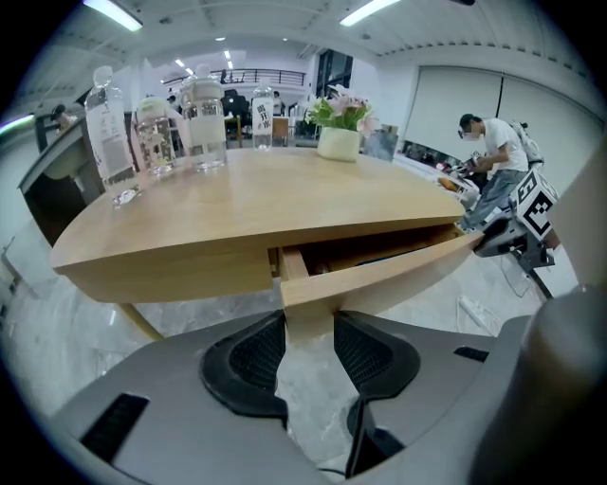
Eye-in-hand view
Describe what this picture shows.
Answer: A gripper is in front of a light wooden table with clear bottles and a potted bunch of flowers on top, in a bright room with people in the background.
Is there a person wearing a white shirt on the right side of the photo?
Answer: Yes, a person in a white shirt is standing on the right.
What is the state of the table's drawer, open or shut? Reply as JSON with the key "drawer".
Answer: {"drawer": "open"}
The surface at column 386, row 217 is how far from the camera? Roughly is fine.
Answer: 13 centimetres
